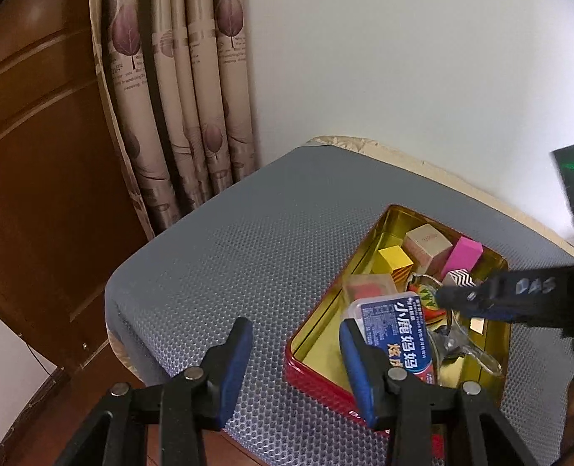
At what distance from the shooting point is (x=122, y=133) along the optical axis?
506 millimetres

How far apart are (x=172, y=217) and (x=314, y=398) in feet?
2.123

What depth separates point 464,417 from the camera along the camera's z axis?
0.149 ft

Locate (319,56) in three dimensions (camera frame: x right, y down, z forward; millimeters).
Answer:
(75, -450, 536)

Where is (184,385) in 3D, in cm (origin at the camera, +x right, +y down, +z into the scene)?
(-3.3, 4.6, 6.5)

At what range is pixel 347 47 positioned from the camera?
1.581 feet

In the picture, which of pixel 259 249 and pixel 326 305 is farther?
pixel 259 249

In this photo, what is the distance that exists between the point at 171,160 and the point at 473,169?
773 mm

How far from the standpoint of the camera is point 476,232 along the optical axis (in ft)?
1.188

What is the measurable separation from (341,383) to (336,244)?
0.614 feet

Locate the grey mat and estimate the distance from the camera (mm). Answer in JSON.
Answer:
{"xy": [237, 251], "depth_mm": 333}

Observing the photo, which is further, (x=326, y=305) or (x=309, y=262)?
(x=309, y=262)

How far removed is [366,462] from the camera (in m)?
0.142

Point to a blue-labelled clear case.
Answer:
(395, 331)

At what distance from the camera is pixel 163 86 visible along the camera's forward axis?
20.29 inches

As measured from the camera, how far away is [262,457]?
0.156 metres

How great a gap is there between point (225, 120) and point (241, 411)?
753mm

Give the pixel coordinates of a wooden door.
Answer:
[27, 176]

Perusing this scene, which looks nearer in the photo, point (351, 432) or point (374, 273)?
point (351, 432)

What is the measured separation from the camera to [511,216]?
16.07 inches
